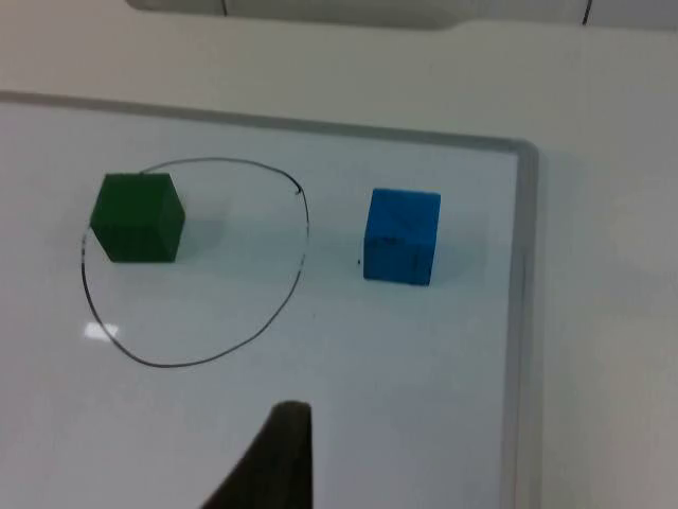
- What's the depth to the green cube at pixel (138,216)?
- About 45.5 cm.
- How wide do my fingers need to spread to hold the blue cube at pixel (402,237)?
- 4.8 cm wide.
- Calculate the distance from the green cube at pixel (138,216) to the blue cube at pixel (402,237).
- ~18.5 cm
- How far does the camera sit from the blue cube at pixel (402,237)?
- Looks like 42.9 cm.
